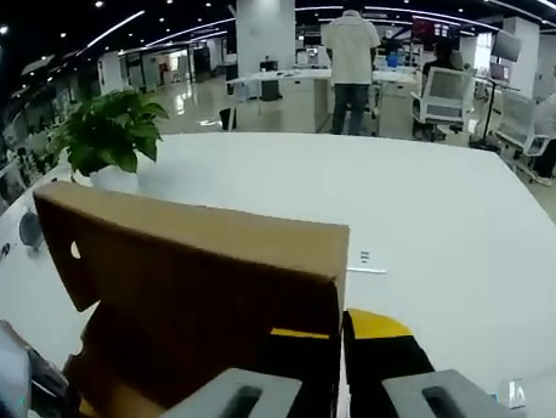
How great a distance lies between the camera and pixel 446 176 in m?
0.575

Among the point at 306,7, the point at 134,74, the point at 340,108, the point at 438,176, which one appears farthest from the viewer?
the point at 134,74

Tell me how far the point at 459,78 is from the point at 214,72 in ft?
18.534

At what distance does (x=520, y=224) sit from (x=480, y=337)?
0.335 meters

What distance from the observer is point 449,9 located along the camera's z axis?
12.201 feet

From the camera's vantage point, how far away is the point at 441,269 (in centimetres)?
34.7

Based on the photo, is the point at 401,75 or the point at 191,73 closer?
the point at 401,75

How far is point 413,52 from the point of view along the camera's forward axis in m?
4.179

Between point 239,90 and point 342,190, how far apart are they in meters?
4.596

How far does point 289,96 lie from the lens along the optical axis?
2.908 meters

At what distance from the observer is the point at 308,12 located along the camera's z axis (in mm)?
4837

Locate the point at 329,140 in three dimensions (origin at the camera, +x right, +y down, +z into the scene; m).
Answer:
(0.173, -0.236, 0.847)

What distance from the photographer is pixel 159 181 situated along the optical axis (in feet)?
2.392

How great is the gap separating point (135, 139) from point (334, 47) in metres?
2.164

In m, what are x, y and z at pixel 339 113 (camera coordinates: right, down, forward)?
(0.624, -1.011, 2.527)

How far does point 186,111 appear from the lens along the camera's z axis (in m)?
4.894

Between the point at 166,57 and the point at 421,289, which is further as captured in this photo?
the point at 166,57
